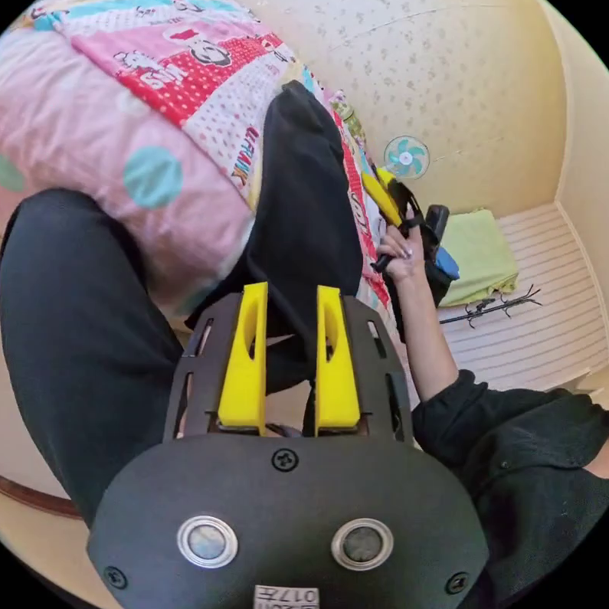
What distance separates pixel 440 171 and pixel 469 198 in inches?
23.92

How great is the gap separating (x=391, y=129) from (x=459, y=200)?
127.2 centimetres

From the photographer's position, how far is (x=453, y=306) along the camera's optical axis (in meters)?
2.168

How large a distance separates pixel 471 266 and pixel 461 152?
1212 millimetres

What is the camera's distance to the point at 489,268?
72.67 inches

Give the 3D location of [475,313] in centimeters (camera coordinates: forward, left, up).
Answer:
(190.6, -183.2, -12.3)

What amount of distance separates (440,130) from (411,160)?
516mm

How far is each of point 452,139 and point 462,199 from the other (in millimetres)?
825

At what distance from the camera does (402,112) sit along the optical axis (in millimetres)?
1266

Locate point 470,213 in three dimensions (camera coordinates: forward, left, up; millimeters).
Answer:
(2082, -2089, 1095)

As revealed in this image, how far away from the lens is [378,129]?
1.440 meters

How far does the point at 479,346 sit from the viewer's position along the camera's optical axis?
1.894 m

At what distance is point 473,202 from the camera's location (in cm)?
198.3

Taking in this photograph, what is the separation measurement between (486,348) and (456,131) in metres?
2.207

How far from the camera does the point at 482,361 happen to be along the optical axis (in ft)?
6.025

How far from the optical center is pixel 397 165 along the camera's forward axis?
1.508m

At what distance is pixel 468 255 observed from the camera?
6.555 ft

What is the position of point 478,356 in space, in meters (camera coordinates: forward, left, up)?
(1.879, -1.886, -0.588)
